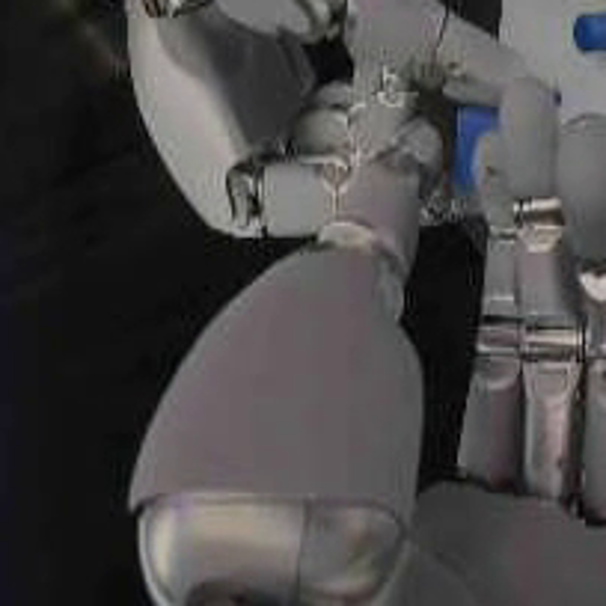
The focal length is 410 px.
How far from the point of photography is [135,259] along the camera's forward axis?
1.059 metres

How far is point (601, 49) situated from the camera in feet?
0.436

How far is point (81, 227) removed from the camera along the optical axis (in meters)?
1.214

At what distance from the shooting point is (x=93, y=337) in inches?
37.74

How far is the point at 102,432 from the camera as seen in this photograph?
81.5cm

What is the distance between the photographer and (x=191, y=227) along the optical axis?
1059mm

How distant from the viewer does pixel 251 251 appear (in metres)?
0.952

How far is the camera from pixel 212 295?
3.016 feet

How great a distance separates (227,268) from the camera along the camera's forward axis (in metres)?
0.950
